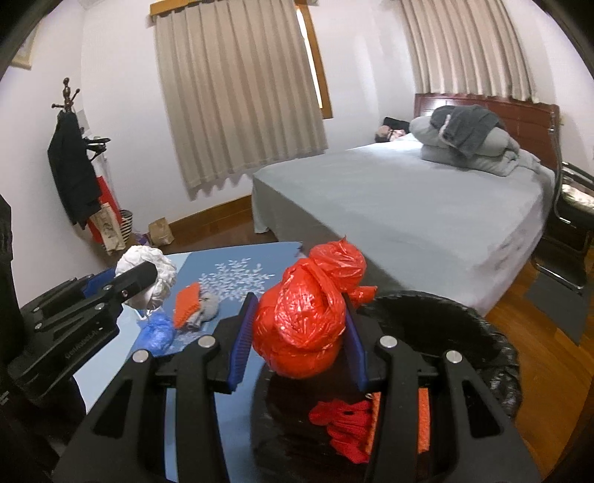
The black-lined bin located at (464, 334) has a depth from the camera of 24.9 centimetres.
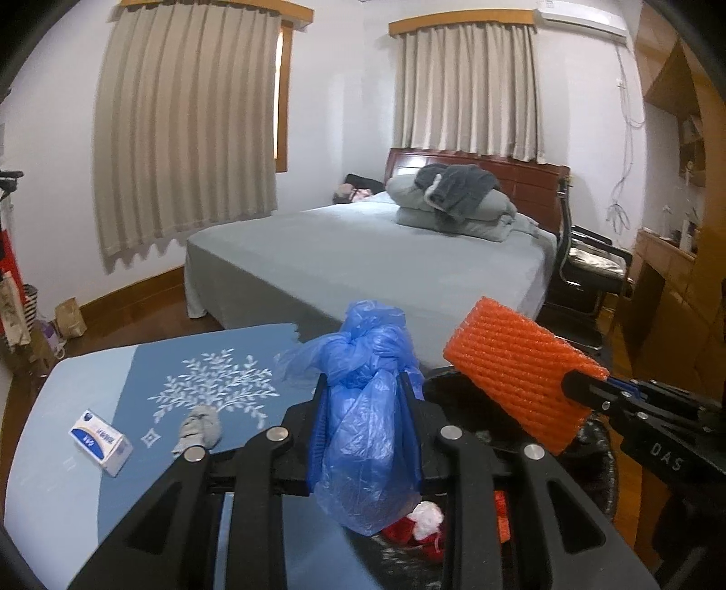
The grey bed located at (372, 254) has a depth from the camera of 103.4 centimetres.
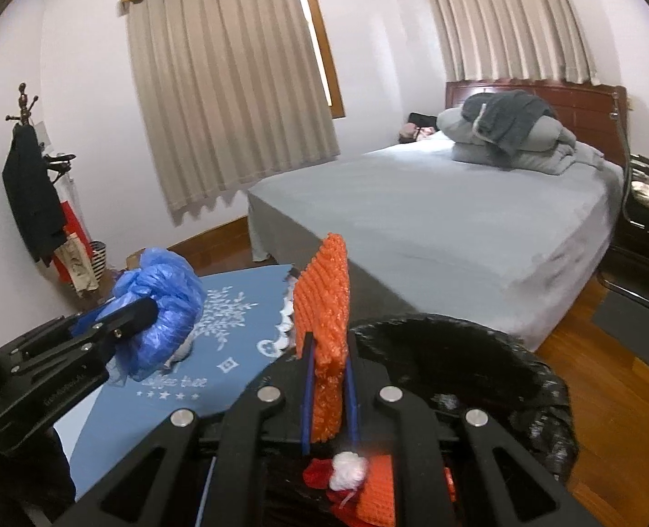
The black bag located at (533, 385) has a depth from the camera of 19.5 centimetres.
